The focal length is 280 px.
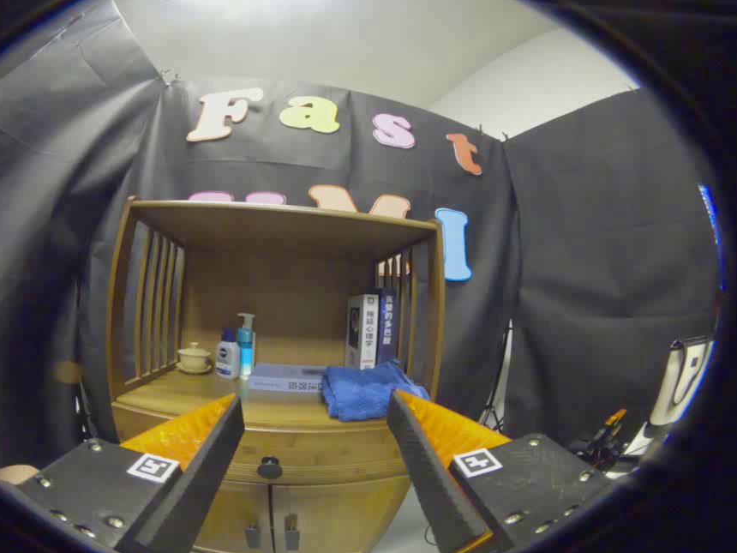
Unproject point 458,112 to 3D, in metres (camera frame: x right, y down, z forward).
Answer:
(0.724, -1.370, 1.648)

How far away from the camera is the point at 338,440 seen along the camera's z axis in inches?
14.08

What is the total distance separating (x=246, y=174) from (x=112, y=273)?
67.1 cm

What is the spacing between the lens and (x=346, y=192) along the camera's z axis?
949mm

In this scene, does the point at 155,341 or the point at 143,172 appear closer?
the point at 155,341

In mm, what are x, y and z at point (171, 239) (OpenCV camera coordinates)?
(-457, -109, 540)

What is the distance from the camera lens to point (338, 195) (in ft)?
3.066

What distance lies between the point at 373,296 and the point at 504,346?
78.7cm

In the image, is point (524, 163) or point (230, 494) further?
point (524, 163)

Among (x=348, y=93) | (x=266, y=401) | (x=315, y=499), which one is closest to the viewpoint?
(x=315, y=499)

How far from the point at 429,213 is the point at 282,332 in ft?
2.382

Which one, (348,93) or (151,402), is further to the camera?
(348,93)

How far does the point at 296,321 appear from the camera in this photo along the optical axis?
720 mm

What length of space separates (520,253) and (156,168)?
1.503 meters

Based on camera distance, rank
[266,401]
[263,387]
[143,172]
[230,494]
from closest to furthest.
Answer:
[230,494]
[266,401]
[263,387]
[143,172]

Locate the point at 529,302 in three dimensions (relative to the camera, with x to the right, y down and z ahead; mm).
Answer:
(685, 110, 1040)

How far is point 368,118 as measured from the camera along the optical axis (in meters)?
1.104

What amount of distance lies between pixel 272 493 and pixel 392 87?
2.509 meters

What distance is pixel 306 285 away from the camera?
29.36 inches

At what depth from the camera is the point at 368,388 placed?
0.434m

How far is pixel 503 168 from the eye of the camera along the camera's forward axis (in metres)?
1.218

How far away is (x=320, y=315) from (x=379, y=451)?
45.2 cm

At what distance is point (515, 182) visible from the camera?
47.51 inches
